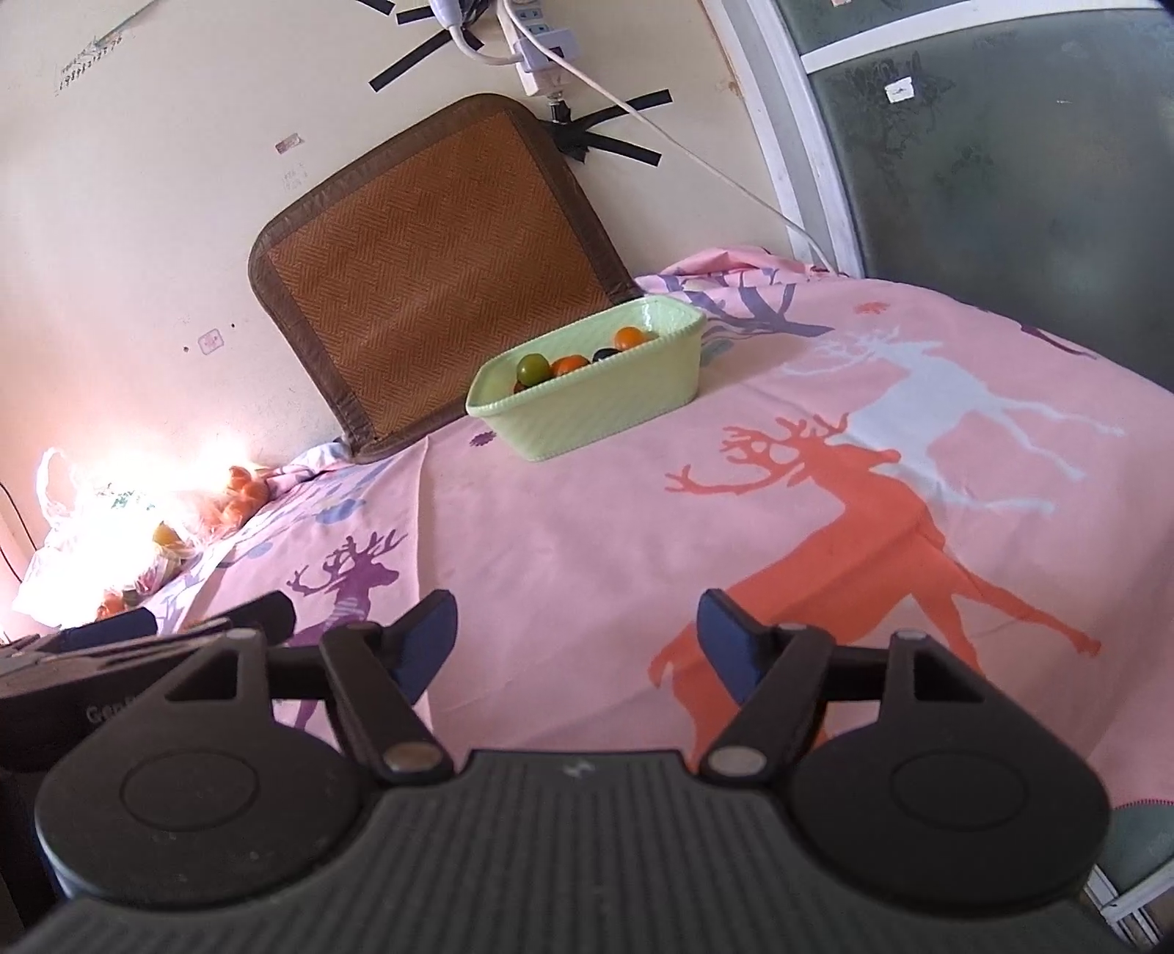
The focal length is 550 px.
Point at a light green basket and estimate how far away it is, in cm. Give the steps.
Location: (621, 392)
Endpoints: (486, 421), (701, 334)
Span in pixels = √((701 − 486)² + (421 − 334)²) = 232 px
Real span ≈ 14.8 cm
Distance from the camera = focal length × real span ÷ span in pixels = 550 × 14.8 ÷ 232 = 35.1 cm
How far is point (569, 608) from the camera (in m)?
0.236
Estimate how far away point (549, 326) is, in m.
0.623
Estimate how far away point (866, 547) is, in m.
0.197
